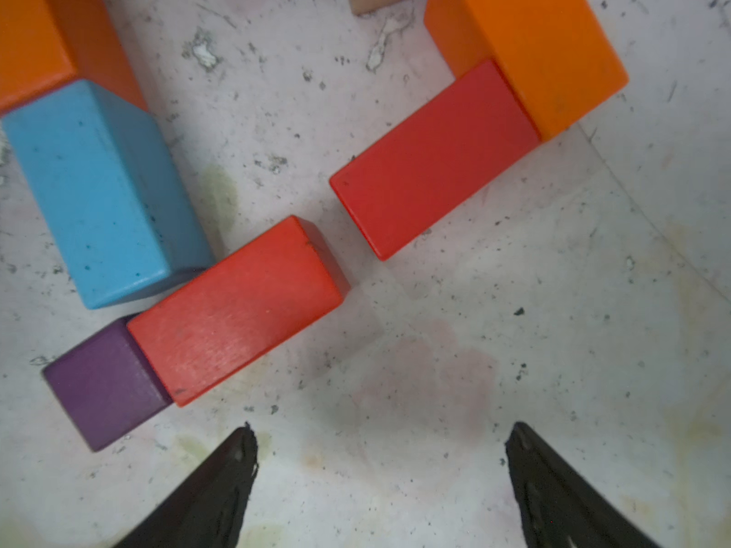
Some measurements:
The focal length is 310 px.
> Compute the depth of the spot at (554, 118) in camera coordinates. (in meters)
Somewhere near 0.086 m.
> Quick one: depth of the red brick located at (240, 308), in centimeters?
It's about 9.5 cm away.
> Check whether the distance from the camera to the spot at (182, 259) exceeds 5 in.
no
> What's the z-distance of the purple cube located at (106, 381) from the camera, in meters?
It's about 0.098 m away.
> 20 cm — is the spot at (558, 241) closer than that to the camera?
yes
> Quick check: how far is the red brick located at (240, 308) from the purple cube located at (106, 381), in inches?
roughly 1.8 in
